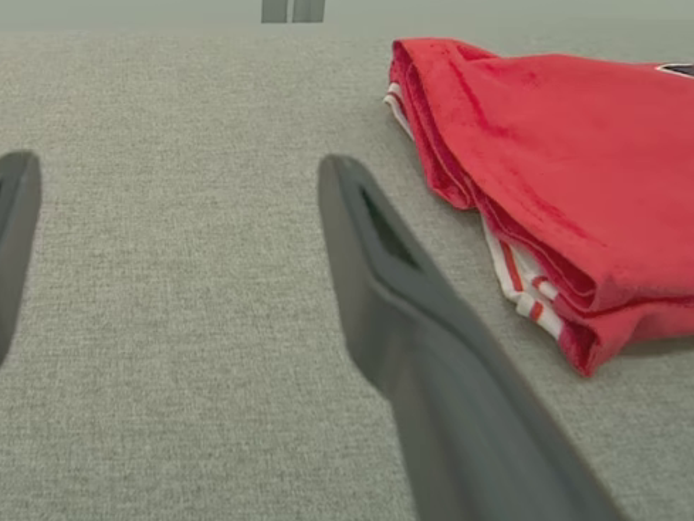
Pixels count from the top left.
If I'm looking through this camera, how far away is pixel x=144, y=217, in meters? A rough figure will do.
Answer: About 0.30 m
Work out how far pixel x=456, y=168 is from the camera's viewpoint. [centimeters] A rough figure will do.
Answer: About 33 cm
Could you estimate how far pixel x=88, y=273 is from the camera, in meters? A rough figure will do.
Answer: About 0.27 m
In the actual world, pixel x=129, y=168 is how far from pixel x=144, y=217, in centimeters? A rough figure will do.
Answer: About 4 cm
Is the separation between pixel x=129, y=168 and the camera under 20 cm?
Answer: No
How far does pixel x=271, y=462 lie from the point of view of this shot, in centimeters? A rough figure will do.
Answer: About 24 cm
